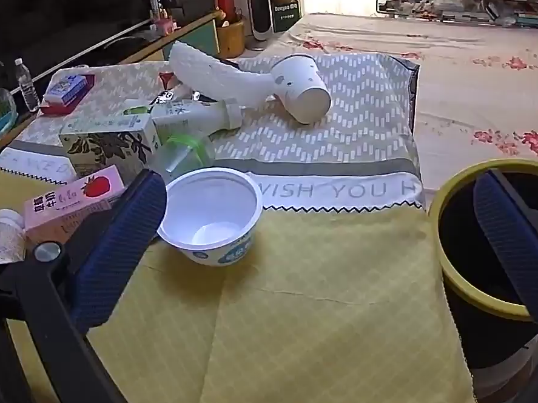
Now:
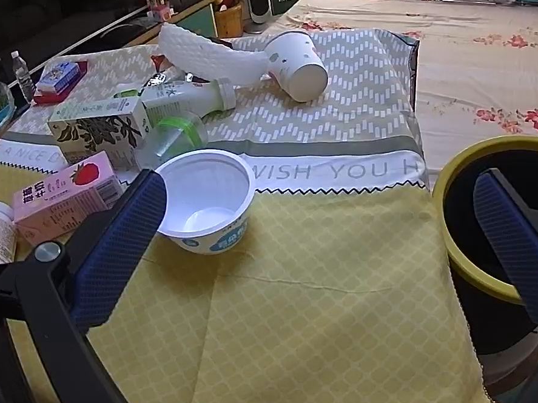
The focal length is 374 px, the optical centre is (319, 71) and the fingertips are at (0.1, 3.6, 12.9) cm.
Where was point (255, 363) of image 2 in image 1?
[259, 369]
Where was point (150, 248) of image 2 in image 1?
[156, 254]
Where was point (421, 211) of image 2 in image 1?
[417, 229]
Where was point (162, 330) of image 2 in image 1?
[170, 337]
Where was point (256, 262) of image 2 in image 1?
[261, 274]
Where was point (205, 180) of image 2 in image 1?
[214, 196]
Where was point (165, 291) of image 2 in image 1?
[175, 300]
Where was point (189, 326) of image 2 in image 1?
[197, 334]
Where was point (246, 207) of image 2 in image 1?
[254, 223]
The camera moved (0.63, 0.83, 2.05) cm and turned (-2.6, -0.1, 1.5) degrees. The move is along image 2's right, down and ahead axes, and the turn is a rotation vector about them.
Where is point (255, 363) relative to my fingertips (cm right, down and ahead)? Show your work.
Match in image 1: (259, 369)
Lens distortion: too large to triangulate
Depth by eye ≈ 19.4 cm
Right of the camera ≈ -4.4 cm
Down from the camera ≈ 20.0 cm
From the fingertips = (right, down, depth) − fingertips = (-4.4, 20.0, 19.4) − (0.1, 3.6, 12.9) = (-4.5, 16.4, 6.5) cm
Between the fingers? no
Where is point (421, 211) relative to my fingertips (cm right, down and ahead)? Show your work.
Match in image 1: (417, 229)
Lens distortion: too large to triangulate
Depth by eye ≈ 30.4 cm
Right of the camera ≈ 9.0 cm
Down from the camera ≈ 12.3 cm
From the fingertips = (right, down, depth) − fingertips = (9.0, 12.3, 30.4) − (0.1, 3.6, 12.9) = (8.9, 8.7, 17.5) cm
Between the fingers? no
